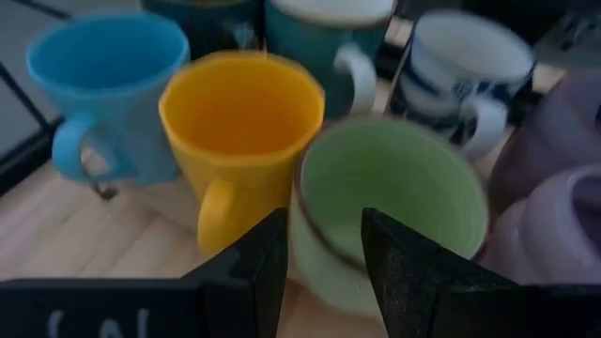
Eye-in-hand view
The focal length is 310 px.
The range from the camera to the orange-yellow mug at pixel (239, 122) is 22.1 cm.
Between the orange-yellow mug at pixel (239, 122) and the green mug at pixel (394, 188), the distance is 11.8 cm.
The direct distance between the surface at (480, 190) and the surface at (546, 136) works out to 10.8 cm.
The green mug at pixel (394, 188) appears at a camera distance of 17.7 cm.
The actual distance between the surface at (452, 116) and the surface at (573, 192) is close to 8.5 cm.
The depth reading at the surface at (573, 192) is 14.6 cm.
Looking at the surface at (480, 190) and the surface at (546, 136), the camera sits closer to the surface at (480, 190).
